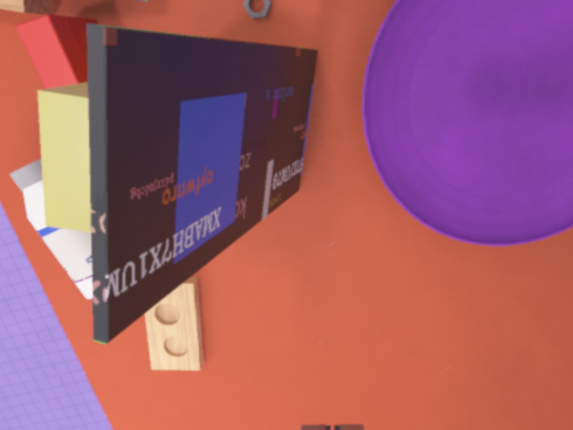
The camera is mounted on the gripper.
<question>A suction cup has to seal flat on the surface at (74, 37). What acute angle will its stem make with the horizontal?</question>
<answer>0 degrees.</answer>
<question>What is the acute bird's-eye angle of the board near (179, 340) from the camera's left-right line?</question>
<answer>90 degrees.</answer>
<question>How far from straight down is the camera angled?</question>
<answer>18 degrees.</answer>
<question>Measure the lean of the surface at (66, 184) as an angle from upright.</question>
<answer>90 degrees.</answer>
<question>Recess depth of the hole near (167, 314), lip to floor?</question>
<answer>0.7cm.</answer>
